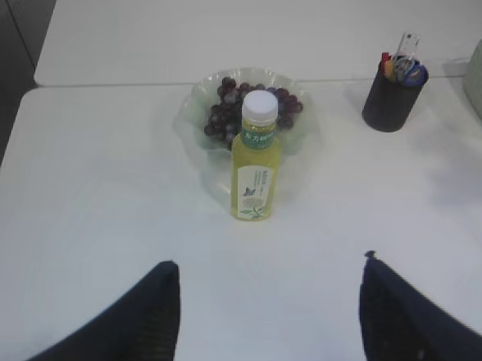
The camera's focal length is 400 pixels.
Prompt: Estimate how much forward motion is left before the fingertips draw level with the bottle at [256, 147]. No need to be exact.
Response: 36 centimetres

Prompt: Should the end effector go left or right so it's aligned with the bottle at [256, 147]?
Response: left

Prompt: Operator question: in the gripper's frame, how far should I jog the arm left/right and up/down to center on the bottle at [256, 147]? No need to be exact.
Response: left 1 centimetre and down 6 centimetres

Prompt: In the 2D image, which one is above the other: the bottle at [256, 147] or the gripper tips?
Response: the bottle at [256, 147]

